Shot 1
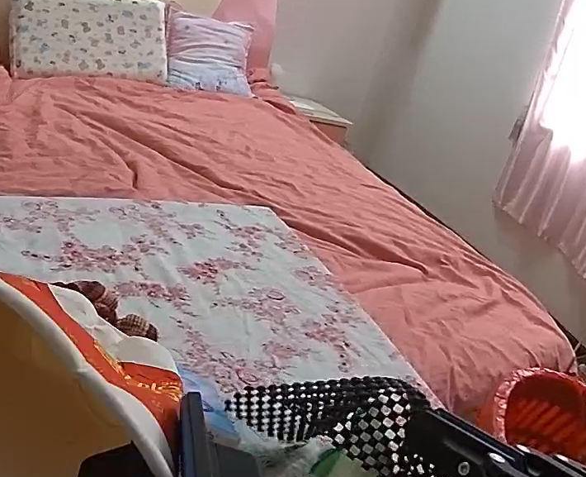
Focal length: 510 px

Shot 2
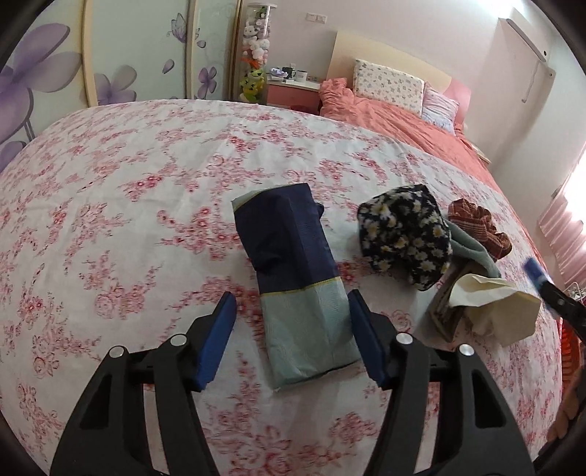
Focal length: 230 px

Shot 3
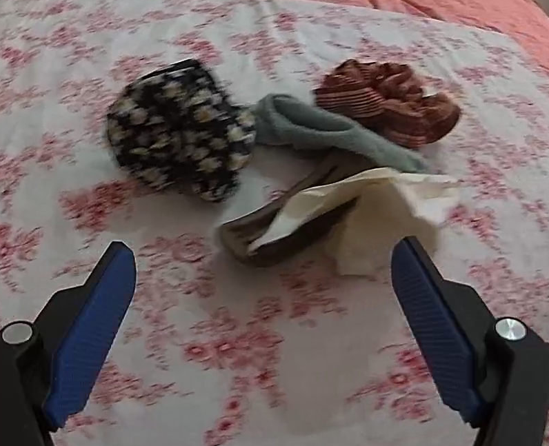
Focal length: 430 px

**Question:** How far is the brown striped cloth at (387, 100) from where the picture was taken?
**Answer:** 0.8 ft

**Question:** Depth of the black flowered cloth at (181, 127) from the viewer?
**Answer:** 0.7 ft

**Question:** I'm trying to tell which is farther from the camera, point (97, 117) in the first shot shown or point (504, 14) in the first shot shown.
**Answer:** Point (504, 14) in the first shot shown

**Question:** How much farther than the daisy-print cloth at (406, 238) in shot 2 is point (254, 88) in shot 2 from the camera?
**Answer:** 5.1 ft

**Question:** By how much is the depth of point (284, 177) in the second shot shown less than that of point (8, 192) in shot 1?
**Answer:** 2.4 ft

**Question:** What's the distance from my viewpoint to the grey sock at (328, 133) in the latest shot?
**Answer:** 0.8 ft

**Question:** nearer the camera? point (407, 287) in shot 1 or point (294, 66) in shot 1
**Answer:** Point (407, 287) in shot 1

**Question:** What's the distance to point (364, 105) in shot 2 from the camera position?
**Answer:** 4.3 ft

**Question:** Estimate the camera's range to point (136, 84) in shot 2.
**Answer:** 2.2 ft

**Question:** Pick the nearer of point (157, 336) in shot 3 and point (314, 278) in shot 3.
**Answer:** Point (157, 336) in shot 3

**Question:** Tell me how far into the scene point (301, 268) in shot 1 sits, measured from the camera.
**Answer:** 1.6 ft

